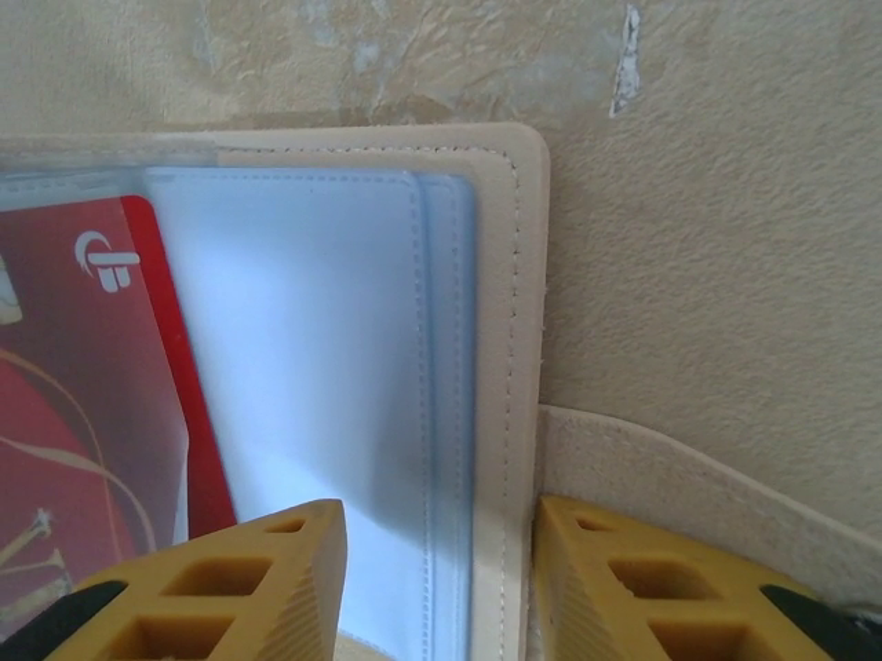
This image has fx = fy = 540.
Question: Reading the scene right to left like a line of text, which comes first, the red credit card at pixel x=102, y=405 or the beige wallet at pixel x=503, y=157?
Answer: The beige wallet

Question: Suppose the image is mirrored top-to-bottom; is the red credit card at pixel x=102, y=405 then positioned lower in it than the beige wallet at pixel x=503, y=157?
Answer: No

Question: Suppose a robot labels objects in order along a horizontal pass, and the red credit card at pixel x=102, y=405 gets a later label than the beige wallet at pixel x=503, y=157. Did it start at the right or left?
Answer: Right

